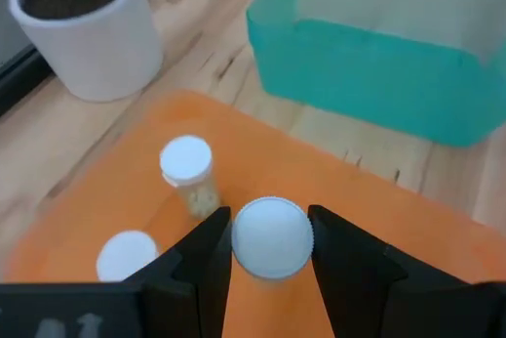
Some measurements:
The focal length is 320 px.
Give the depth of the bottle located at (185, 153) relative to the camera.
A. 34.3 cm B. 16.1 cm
B.
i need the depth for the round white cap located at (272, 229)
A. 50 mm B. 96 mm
B.
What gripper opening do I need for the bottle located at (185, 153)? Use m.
0.022 m
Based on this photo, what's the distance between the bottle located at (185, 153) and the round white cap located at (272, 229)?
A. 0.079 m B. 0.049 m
A.
